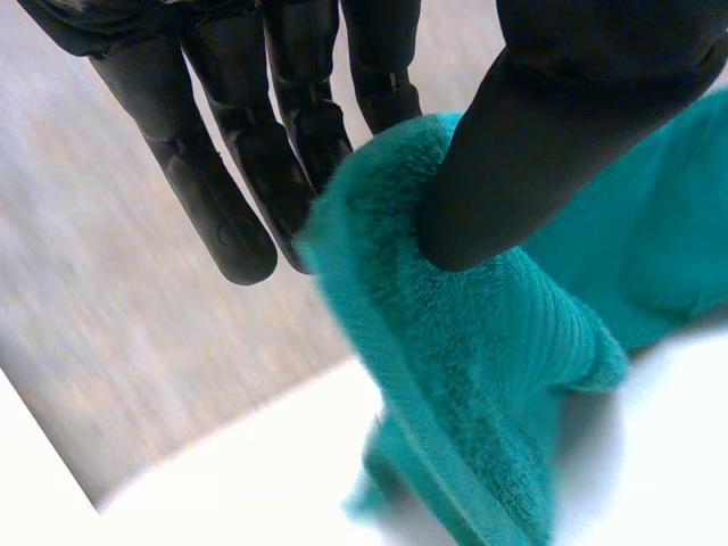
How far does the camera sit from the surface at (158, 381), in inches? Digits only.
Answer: 22.2
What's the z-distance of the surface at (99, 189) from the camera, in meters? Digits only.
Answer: 0.540
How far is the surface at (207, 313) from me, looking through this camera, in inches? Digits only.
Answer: 22.6
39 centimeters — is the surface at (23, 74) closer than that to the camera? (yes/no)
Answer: No.
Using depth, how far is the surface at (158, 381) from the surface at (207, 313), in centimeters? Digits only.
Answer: 10.5
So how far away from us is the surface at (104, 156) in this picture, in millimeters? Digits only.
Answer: 539
